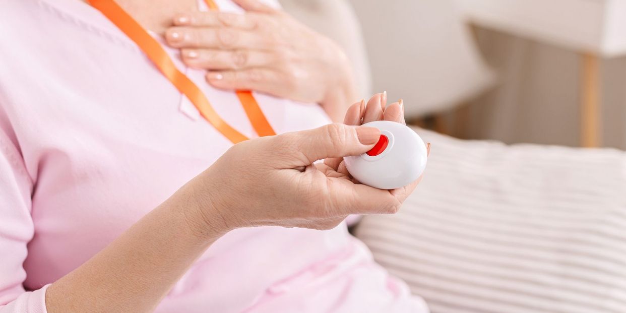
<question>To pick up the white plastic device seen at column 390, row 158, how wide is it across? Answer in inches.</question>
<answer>Approximately 2.2 in</answer>
